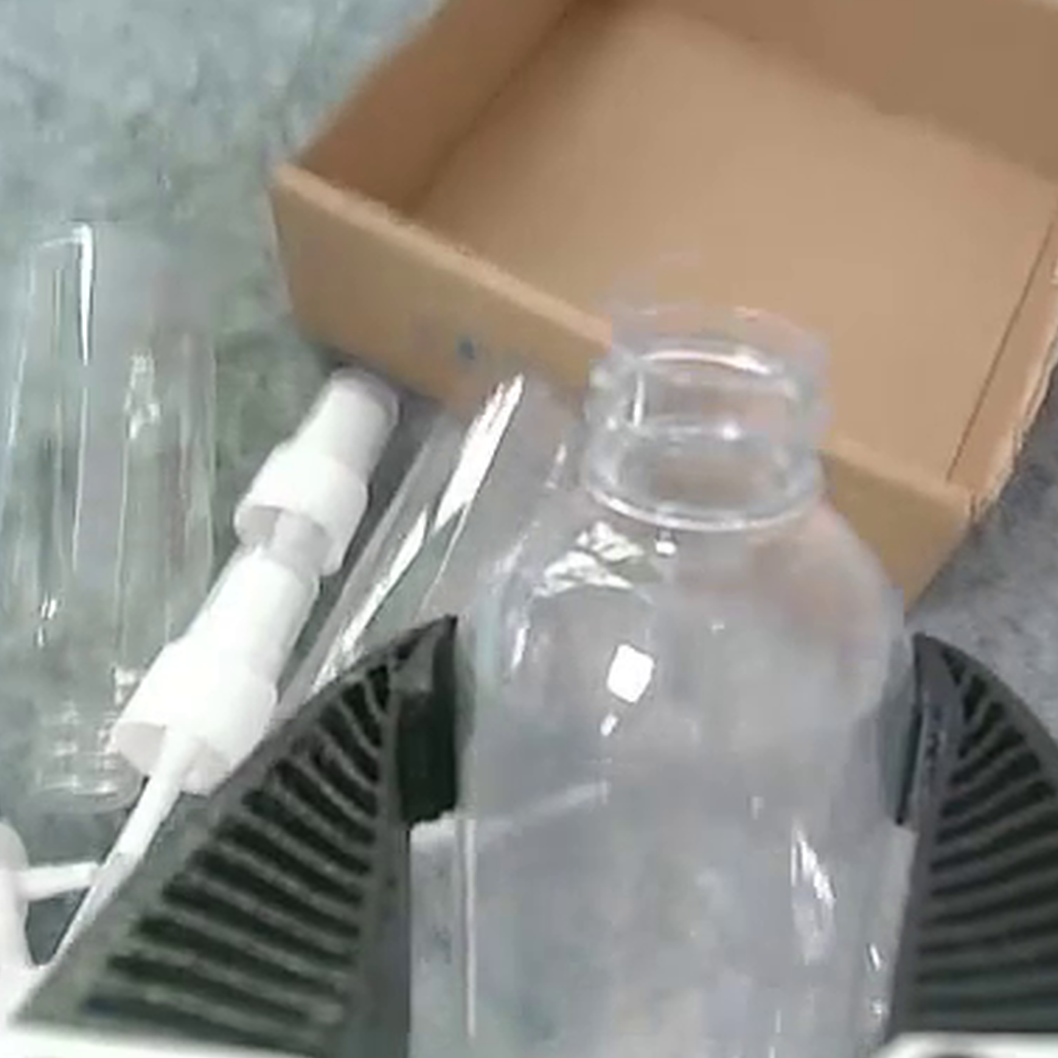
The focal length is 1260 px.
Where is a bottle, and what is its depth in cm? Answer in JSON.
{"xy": [677, 843], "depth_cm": 12.1}
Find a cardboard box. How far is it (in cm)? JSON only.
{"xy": [742, 77], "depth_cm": 37.6}
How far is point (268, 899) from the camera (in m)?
0.092
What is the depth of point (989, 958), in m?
0.089
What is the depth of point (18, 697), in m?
0.253
